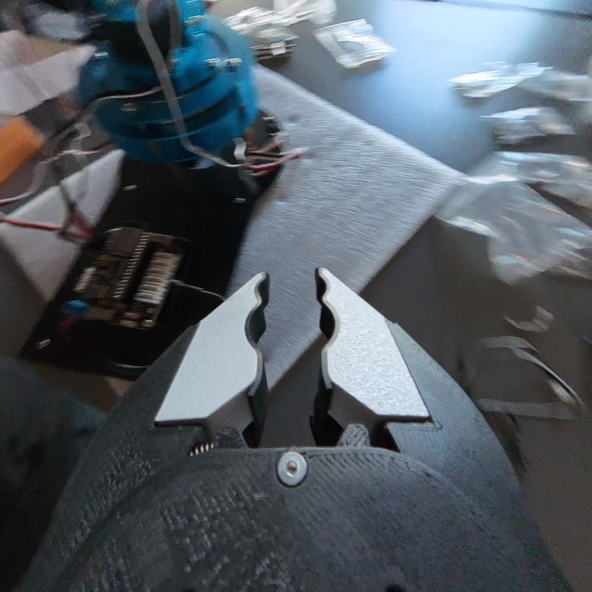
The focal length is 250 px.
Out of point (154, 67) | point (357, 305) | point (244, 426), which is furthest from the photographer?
point (154, 67)

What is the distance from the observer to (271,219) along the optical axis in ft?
0.69

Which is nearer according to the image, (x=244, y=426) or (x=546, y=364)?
(x=244, y=426)

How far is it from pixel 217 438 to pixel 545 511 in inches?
7.58

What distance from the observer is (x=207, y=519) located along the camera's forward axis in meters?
0.04

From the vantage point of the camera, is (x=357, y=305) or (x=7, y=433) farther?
(x=7, y=433)

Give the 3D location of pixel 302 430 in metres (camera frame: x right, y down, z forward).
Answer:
(0.004, 0.084, 0.155)

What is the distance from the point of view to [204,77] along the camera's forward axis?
0.529ft

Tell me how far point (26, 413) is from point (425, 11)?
1.944ft

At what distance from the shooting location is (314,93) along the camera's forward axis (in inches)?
10.80

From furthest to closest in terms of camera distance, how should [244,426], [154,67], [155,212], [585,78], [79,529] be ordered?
[585,78]
[155,212]
[154,67]
[244,426]
[79,529]

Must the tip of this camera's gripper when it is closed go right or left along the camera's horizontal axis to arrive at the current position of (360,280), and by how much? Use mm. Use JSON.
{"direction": "right", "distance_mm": 50}

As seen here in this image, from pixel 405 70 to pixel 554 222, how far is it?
23.8cm

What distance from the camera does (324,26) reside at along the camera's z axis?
319mm

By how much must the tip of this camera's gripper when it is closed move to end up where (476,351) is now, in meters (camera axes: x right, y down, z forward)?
(0.124, 0.051, 0.015)

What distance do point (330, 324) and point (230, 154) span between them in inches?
8.09

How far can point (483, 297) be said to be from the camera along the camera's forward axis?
0.18 m

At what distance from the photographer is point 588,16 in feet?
0.99

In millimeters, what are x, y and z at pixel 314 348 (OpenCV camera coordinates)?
(13, 37, 173)

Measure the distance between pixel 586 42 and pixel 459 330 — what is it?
1.299 ft

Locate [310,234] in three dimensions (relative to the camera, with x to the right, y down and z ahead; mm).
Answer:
(12, -51, 204)

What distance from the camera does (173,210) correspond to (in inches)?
8.33

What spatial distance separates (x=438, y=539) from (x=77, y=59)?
1301 millimetres

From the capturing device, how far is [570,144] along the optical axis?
0.23 m

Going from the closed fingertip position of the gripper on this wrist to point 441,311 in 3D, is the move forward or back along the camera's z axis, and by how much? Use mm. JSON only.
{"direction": "forward", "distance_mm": 26}

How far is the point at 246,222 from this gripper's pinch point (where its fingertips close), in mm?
79
